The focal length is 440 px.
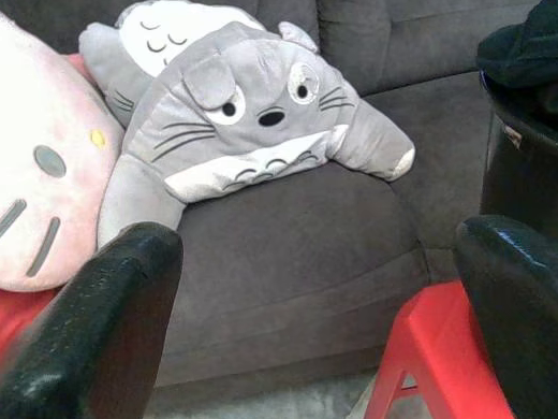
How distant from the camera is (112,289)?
0.224 feet

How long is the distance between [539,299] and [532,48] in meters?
0.211

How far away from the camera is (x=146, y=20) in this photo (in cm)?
67.2

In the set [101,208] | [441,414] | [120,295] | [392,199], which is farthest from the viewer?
[392,199]

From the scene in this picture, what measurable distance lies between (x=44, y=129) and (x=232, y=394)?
1.670 feet

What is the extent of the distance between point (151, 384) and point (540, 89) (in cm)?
25.1

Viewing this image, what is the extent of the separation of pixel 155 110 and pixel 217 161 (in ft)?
0.334

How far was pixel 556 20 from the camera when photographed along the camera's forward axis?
21.6 centimetres

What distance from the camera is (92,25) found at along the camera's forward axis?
26.64 inches

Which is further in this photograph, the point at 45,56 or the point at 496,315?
the point at 45,56

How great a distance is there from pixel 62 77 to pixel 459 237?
633 mm

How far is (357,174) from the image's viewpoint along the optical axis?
0.688 metres

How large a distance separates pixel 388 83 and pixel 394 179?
1.063 feet

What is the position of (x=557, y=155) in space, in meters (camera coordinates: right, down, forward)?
(0.148, -0.029, 0.229)

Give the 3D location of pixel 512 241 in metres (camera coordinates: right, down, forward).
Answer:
(0.044, 0.006, 0.082)

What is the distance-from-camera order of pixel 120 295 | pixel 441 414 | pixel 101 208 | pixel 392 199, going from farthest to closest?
pixel 392 199 > pixel 101 208 > pixel 441 414 > pixel 120 295

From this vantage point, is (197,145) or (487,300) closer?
(487,300)

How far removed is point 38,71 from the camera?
0.570 meters

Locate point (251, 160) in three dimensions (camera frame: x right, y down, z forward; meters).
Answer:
(-0.037, -0.067, 0.612)

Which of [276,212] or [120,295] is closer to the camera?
[120,295]

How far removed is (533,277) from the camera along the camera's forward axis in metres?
0.072

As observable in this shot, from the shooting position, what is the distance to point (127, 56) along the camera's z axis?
658 mm

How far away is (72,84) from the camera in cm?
61.7
